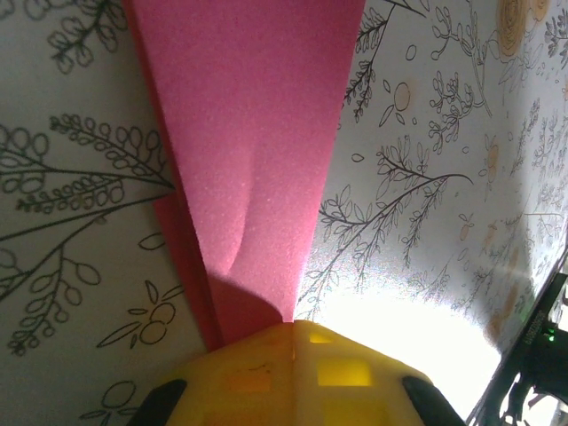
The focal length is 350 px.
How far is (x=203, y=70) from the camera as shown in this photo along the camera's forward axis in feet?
0.202

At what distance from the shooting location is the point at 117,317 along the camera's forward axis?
63mm

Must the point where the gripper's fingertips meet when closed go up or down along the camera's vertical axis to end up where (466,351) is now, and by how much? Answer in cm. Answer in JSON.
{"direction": "down", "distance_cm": 5.0}

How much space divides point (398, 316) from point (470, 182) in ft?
0.241

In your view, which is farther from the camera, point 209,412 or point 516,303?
point 516,303

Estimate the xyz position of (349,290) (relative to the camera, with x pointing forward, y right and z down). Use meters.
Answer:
(0.111, 0.020, 0.025)

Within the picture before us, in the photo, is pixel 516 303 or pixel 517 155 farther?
pixel 516 303

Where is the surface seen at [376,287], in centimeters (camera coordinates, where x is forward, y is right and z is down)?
(12.2, 3.2, 2.6)

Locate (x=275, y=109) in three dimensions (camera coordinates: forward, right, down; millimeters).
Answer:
(74, -2, -22)

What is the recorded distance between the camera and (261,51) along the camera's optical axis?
68mm

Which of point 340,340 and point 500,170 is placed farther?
point 500,170

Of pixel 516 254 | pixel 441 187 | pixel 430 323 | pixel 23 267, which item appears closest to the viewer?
pixel 23 267

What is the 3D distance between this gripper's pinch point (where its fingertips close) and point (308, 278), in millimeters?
17

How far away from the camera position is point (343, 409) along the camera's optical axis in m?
0.059

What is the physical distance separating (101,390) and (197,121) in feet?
0.173

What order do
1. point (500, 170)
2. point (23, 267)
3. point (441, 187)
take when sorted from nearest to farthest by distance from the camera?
point (23, 267)
point (441, 187)
point (500, 170)

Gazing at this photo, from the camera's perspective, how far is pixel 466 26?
12.9 centimetres

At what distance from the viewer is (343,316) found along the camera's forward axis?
4.40 inches

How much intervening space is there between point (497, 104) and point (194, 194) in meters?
0.163

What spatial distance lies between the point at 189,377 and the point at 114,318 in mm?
18

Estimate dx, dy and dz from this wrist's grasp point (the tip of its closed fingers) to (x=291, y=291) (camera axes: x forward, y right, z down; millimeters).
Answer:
(-4, -1, -14)

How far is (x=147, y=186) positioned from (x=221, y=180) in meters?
0.014

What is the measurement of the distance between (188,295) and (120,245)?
18mm

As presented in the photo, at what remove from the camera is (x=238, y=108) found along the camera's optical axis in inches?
2.66

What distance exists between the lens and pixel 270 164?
7.6cm

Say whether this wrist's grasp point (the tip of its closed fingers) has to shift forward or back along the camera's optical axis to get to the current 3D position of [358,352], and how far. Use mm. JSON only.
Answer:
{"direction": "back", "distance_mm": 21}

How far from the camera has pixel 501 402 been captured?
0.279 m
